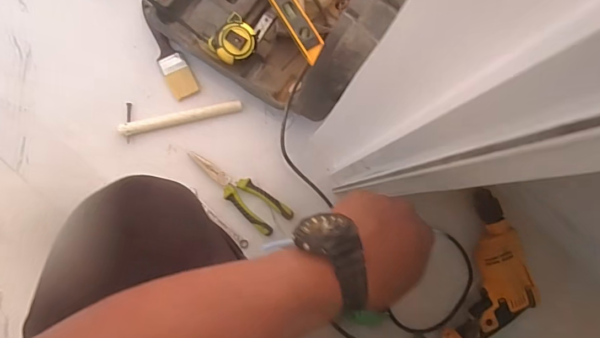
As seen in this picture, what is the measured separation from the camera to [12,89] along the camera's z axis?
2.240 feet

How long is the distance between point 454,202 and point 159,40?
643 millimetres

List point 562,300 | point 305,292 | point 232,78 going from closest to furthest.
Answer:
point 305,292 < point 232,78 < point 562,300

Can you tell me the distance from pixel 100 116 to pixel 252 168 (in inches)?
10.80

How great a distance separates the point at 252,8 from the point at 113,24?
0.247m

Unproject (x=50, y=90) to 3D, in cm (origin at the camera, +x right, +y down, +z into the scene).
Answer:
(-43.0, -13.6, 68.7)

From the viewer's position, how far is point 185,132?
27.69 inches

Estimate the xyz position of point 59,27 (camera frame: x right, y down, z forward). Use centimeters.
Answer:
(-42.3, -24.9, 70.0)

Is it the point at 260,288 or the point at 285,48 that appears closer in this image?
the point at 260,288

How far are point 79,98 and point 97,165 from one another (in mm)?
127

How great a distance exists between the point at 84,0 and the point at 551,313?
1.095m

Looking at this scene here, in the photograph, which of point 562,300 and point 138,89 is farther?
point 562,300

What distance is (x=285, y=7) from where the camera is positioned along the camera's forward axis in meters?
0.680

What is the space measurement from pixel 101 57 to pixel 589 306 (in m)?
1.061

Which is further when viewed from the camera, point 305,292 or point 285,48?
point 285,48

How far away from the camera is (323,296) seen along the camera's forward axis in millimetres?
251

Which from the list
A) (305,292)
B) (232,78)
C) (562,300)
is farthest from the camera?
(562,300)

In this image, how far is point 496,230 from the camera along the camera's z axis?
0.702 metres

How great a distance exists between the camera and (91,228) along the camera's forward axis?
314 mm

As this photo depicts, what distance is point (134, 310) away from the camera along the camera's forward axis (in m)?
0.240

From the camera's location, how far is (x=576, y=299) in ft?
2.566

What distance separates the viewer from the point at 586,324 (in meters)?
0.798

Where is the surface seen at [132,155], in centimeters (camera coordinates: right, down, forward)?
(-28.6, -2.3, 67.6)
